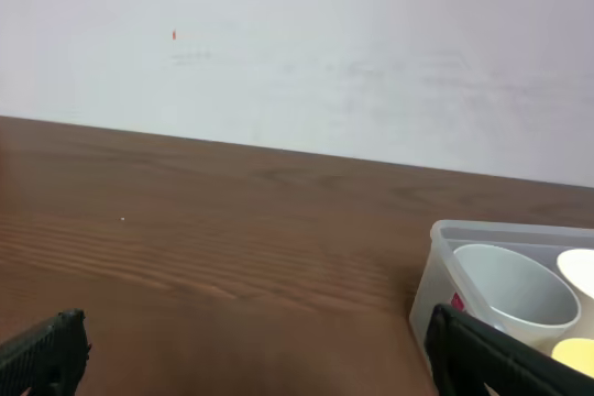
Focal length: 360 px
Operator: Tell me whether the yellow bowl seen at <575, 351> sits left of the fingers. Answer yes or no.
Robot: no
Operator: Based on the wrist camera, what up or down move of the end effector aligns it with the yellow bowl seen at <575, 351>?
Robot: down: 91 millimeters
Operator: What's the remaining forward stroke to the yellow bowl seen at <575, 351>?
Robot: 70 millimeters
